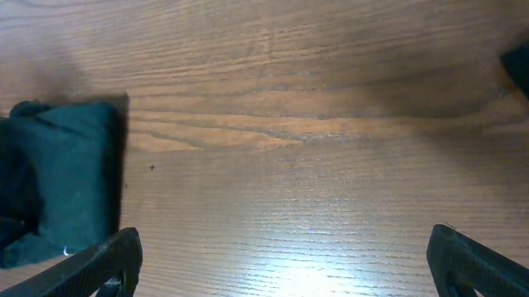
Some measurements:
Is the gripper going to be short of the fabric located at [57, 141] even after moving 54 centimeters in the direction it points?
Answer: nope
Left/right offset of the fabric located at [57, 141] with respect to the end effector? Measure in cm. Roughly is fine.
Answer: 25 centimeters to the left
